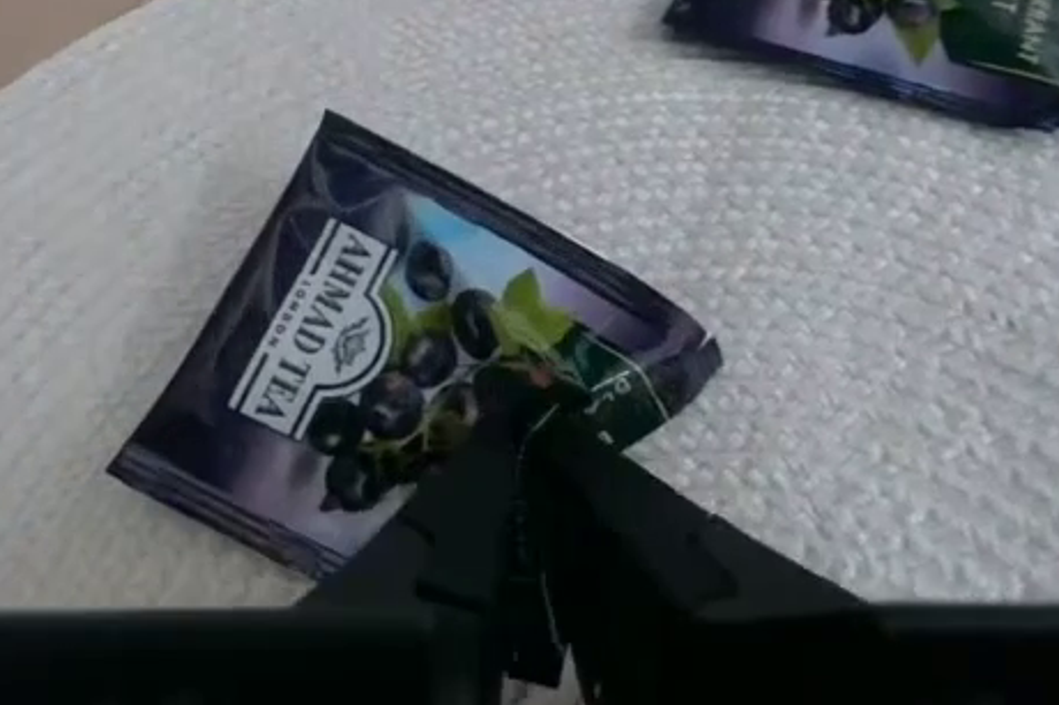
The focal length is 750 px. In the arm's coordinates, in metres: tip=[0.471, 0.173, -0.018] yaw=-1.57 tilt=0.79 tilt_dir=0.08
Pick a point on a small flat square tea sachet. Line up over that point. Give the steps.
Small flat square tea sachet: pixel (410, 344)
Spot straight below the gripper: (537, 449)
Error right in the picture ≈ -0.016 m
Error up in the picture ≈ 0.009 m
Picture right, in the arm's axes = (cos(yaw), sin(yaw)) = (cos(-1.57), sin(-1.57)) = (0.001, -1.000)
Picture up, in the arm's axes = (-sin(yaw), cos(yaw)) = (1.000, 0.001)
Move = error right × picture right + error up × picture up = -0.016 × (0.001, -1.000) + 0.009 × (1.000, 0.001) = (0.009, 0.016) m
Goal = tip + move = (0.471, 0.173) + (0.009, 0.016) = (0.480, 0.189) m
Distance to move = √(0.009² + 0.016²) = 0.018 m
Lined up already (within 0.02 m)? 0.018 < 0.02, so yes
